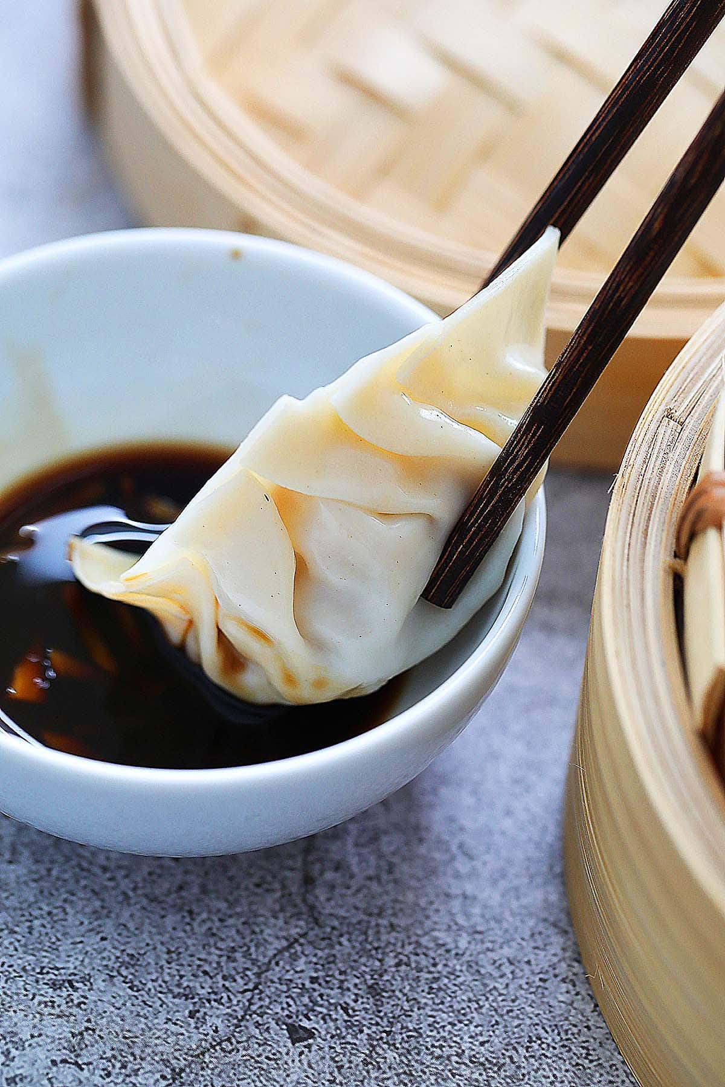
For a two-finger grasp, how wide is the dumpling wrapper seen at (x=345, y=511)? About 3.8 cm across.
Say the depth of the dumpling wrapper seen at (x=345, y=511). Maybe 23.5 cm.
